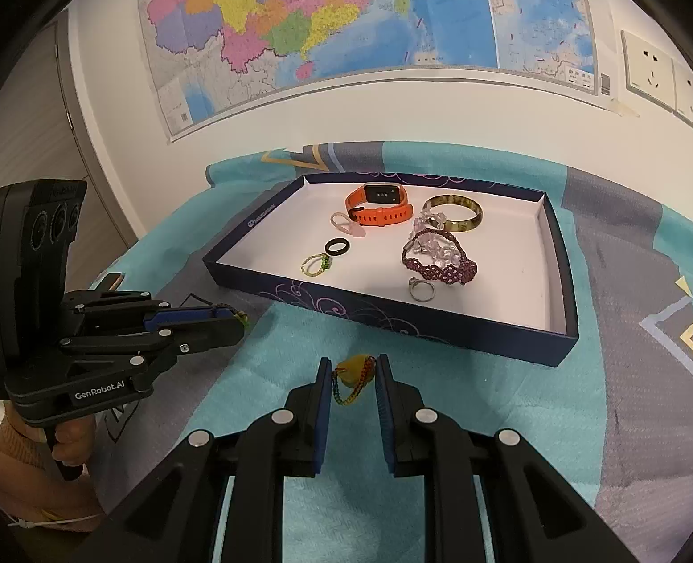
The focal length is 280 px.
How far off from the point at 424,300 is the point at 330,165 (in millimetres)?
312

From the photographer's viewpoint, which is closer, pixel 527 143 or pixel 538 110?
pixel 538 110

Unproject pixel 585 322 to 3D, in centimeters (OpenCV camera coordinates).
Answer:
(17.3, 2.7, 13.9)

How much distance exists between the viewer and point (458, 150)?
308mm

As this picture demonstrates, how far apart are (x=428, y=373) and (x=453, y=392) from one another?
19 mm

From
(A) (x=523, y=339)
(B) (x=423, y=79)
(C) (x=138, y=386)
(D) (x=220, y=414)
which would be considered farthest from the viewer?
(B) (x=423, y=79)

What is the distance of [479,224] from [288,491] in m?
0.265

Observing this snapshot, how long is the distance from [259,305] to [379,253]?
0.366 ft

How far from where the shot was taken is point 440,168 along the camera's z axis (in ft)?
1.078

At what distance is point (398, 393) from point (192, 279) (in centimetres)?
26.6

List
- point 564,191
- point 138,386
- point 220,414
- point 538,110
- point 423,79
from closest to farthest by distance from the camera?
1. point 138,386
2. point 220,414
3. point 538,110
4. point 564,191
5. point 423,79

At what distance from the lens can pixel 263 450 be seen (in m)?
0.061

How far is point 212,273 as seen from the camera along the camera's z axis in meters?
0.240

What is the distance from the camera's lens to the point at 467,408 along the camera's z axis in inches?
4.95

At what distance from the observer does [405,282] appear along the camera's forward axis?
0.670ft

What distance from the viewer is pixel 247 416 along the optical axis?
14.7 cm

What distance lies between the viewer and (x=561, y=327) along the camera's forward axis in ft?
0.431

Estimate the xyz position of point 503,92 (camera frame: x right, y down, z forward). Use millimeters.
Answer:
(189, -237, 234)

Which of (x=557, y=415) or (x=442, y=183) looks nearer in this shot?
(x=557, y=415)

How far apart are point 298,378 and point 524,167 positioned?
1.125 ft

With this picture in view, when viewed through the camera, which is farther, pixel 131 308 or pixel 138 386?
pixel 131 308

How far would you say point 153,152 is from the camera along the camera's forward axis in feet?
2.151

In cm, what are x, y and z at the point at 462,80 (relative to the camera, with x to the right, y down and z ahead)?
(14.2, -25.5, 25.1)
